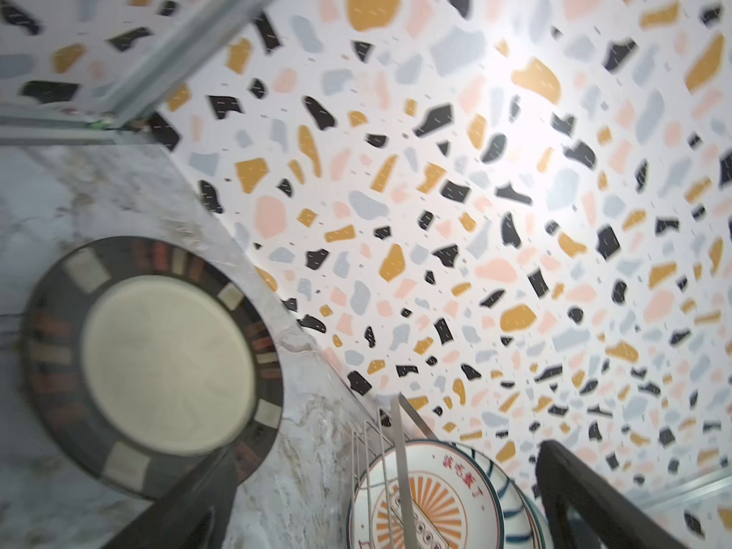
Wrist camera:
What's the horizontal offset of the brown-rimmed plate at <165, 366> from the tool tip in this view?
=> left: 19.0 cm
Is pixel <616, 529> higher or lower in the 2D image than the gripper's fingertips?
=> lower
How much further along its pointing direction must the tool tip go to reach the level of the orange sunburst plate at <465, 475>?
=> 19.0 cm
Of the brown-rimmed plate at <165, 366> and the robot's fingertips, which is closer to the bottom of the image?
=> the robot's fingertips
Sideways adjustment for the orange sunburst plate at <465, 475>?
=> right: 10.6 cm
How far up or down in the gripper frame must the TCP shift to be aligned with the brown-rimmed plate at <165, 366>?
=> down: 8.9 cm
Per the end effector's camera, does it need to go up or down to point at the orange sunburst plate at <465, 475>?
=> down
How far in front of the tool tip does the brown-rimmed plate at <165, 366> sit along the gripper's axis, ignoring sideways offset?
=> 15.3 cm
